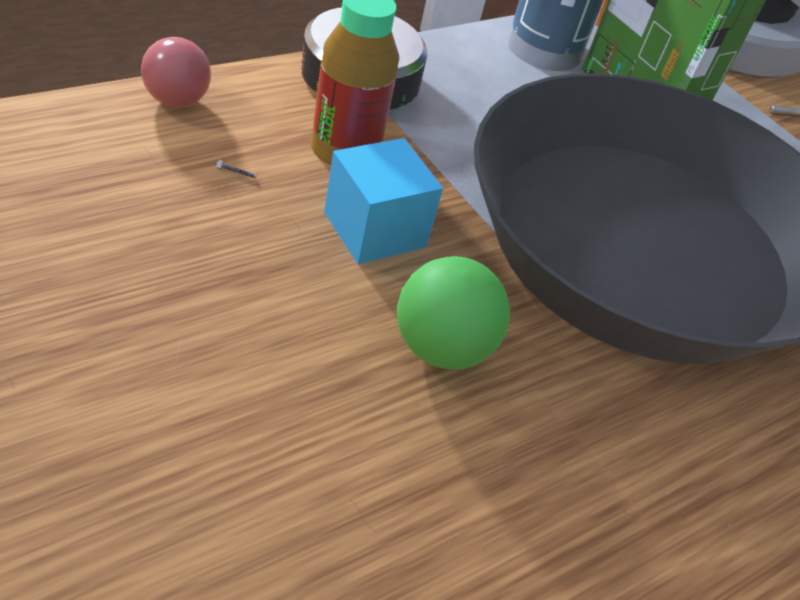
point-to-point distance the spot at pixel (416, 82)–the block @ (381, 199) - 16 cm
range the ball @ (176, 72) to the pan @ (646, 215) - 31 cm
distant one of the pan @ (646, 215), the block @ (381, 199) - the pan
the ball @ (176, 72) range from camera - 51 cm
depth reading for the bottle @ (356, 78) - 49 cm
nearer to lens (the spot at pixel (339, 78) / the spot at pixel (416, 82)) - the spot at pixel (339, 78)
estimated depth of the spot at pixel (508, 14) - 252 cm
